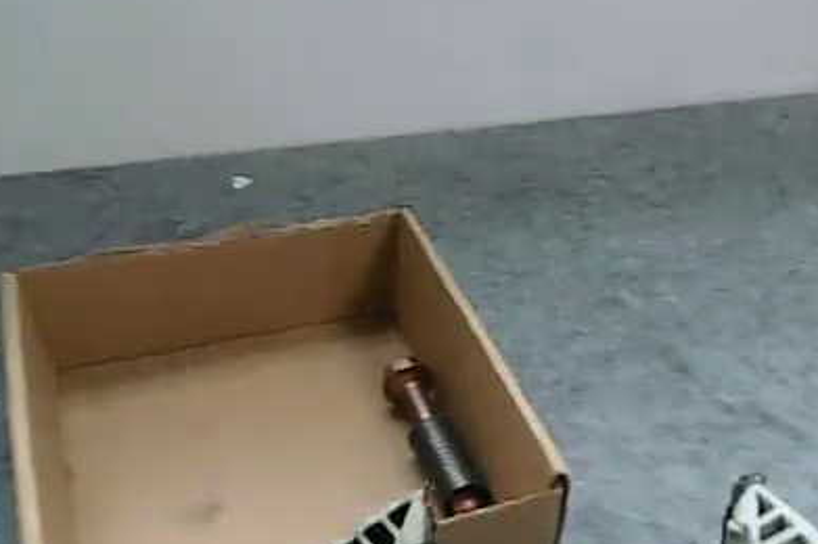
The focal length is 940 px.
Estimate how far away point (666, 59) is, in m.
0.544
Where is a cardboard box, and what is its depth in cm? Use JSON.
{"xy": [206, 434], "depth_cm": 35.1}
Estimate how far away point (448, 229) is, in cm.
46.1
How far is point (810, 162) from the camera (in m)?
0.533
